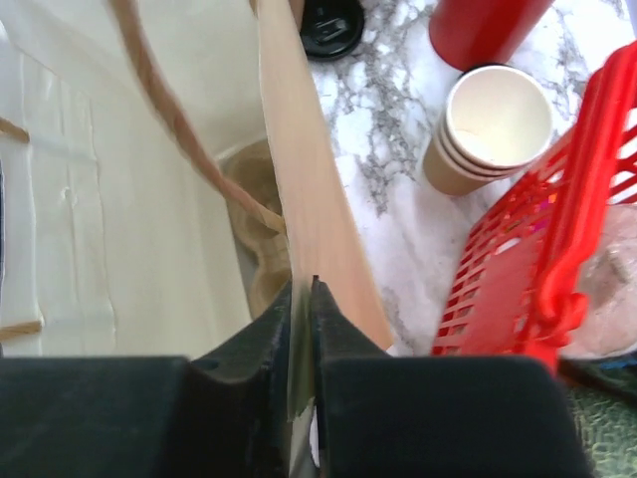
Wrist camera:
the red basket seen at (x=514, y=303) less than 10 cm from the end effector fingertips -> Nope
